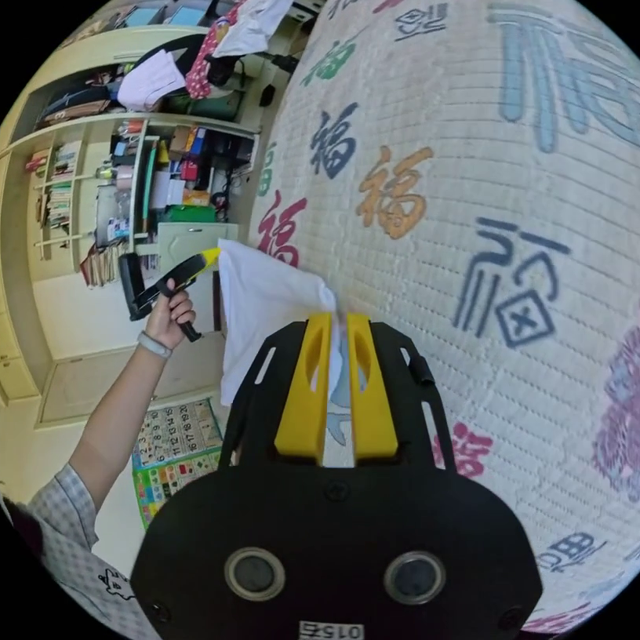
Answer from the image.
The distance between the lens and point (471, 430) is 11.1 centimeters.
Comparing point (270, 202) with point (339, 224), the object at greater depth is point (270, 202).
Between point (221, 220) and point (270, 202), the distance is 202.1 centimeters.
Measured from the camera, point (438, 369) is 12.7 centimeters away.
The range from the camera to point (270, 407) is 7.2 centimeters.
Point (325, 184) lies at roughly 19.0 centimeters from the camera.
